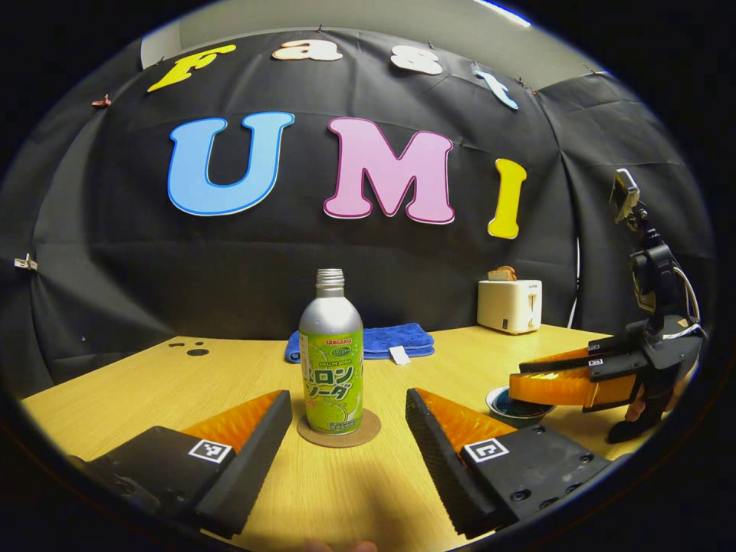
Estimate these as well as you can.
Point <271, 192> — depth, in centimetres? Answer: The camera is 48.3 cm from point <271, 192>.
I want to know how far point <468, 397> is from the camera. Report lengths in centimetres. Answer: That's 28.9 cm.
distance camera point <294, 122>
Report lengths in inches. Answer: It's roughly 18.5 in from the lens.
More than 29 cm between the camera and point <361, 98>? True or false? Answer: True.
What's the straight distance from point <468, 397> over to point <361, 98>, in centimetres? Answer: 79.5 cm or so.
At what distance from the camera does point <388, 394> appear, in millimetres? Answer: Around 317 mm.
